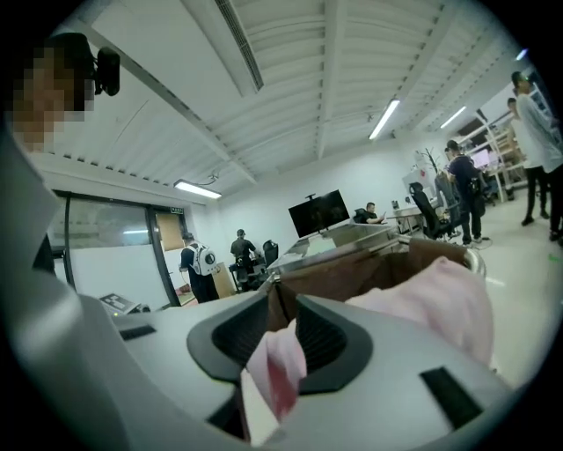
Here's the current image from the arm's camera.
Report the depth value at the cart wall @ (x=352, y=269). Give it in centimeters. 33.3 centimeters
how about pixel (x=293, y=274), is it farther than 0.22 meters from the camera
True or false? true
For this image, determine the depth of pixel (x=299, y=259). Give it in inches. 17.8 inches
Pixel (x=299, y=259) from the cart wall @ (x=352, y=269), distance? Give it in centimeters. 17.9 centimeters
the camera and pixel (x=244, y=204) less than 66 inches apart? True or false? false
